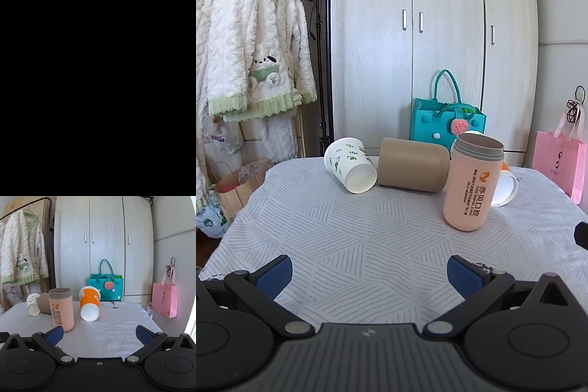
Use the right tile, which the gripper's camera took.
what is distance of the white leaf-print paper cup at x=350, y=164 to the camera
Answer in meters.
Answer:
Roughly 0.343 meters from the viewpoint.
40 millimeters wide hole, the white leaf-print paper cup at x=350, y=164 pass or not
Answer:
No
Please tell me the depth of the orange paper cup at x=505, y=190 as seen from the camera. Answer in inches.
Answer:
Its depth is about 12.7 inches.
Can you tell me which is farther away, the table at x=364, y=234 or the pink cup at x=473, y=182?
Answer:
The table is deeper.
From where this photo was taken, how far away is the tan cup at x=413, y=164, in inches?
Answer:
Close to 13.4 inches.
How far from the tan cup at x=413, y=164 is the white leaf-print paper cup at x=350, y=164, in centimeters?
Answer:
~8.9 centimeters
